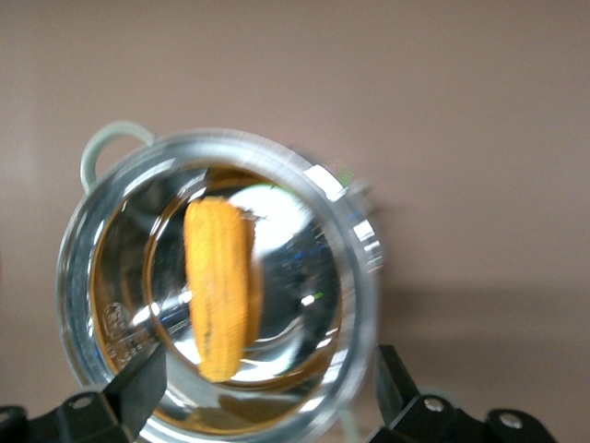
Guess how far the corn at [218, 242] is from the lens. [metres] 0.283 m
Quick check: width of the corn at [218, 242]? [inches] 1.8 in
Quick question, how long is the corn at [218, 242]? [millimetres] 148 mm
